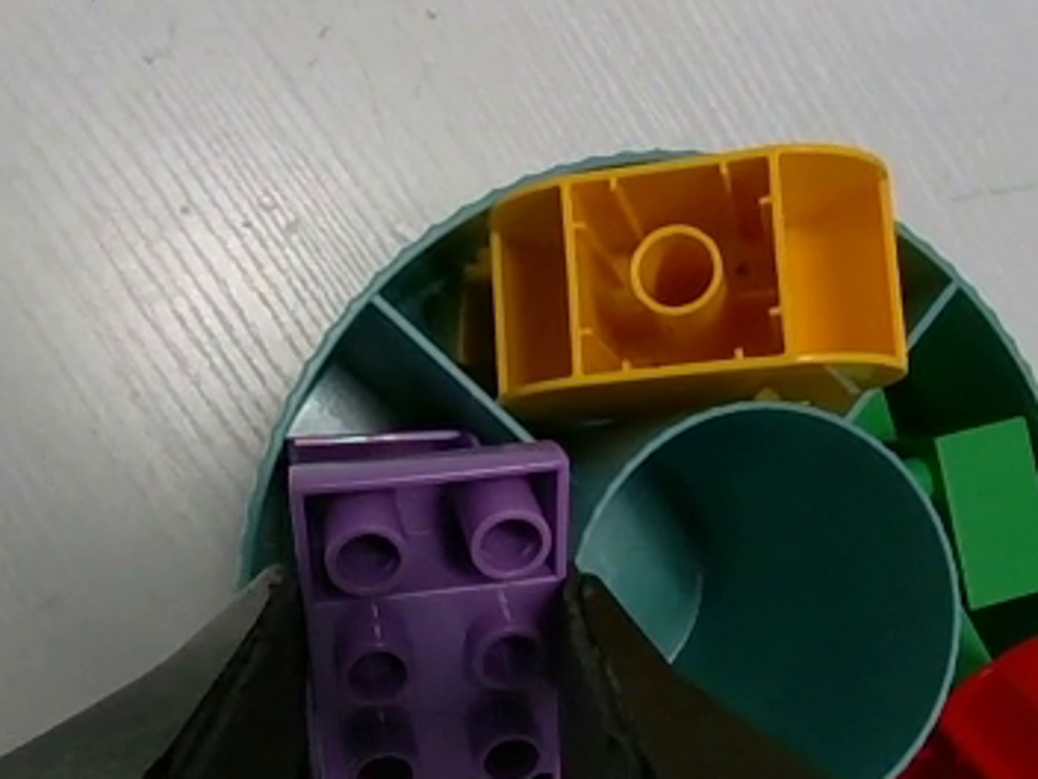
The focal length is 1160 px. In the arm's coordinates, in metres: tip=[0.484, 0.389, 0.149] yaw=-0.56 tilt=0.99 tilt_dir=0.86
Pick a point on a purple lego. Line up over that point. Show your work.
Purple lego: pixel (429, 532)
Spot straight below the gripper: (435, 597)
Gap right in the image ≈ -0.003 m
Gap up in the image ≈ 0.009 m
Image right, in the arm's axes = (cos(yaw), sin(yaw)) = (cos(-0.56), sin(-0.56)) = (0.847, -0.531)
Image up, in the arm's axes = (-sin(yaw), cos(yaw)) = (0.531, 0.847)
Move = gap right · image right + gap up · image up = -0.003 · (0.847, -0.531) + 0.009 · (0.531, 0.847) = (0.002, 0.009) m
New position = tip + move = (0.484, 0.389) + (0.002, 0.009) = (0.486, 0.398) m
Distance to move = √(0.002² + 0.009²) = 0.009 m
Already lined up (within 0.02 m)? 0.009 < 0.02, so yes
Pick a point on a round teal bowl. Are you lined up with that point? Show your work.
Round teal bowl: pixel (709, 562)
Spot straight below the gripper: (435, 597)
Gap right in the image ≈ 0.080 m
Gap up in the image ≈ 0.006 m
Image right, in the arm's axes = (cos(yaw), sin(yaw)) = (cos(-0.56), sin(-0.56)) = (0.847, -0.531)
Image up, in the arm's axes = (-sin(yaw), cos(yaw)) = (0.531, 0.847)
Move = gap right · image right + gap up · image up = 0.080 · (0.847, -0.531) + 0.006 · (0.531, 0.847) = (0.071, -0.037) m
New position = tip + move = (0.484, 0.389) + (0.071, -0.037) = (0.555, 0.352) m
Distance to move = √(0.071² + (-0.037)²) = 0.080 m
Lined up (within 0.02 m)? 0.080 ≥ 0.02, so no
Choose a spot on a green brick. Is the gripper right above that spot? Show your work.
Green brick: pixel (986, 464)
Spot straight below the gripper: (435, 597)
Gap right in the image ≈ 0.106 m
Gap up in the image ≈ 0.024 m
Image right, in the arm's axes = (cos(yaw), sin(yaw)) = (cos(-0.56), sin(-0.56)) = (0.847, -0.531)
Image up, in the arm's axes = (-sin(yaw), cos(yaw)) = (0.531, 0.847)
Move = gap right · image right + gap up · image up = 0.106 · (0.847, -0.531) + 0.024 · (0.531, 0.847) = (0.103, -0.036) m
New position = tip + move = (0.484, 0.389) + (0.103, -0.036) = (0.587, 0.353) m
Distance to move = √(0.103² + (-0.036)²) = 0.109 m
Lined up (within 0.02 m)? 0.109 ≥ 0.02, so no
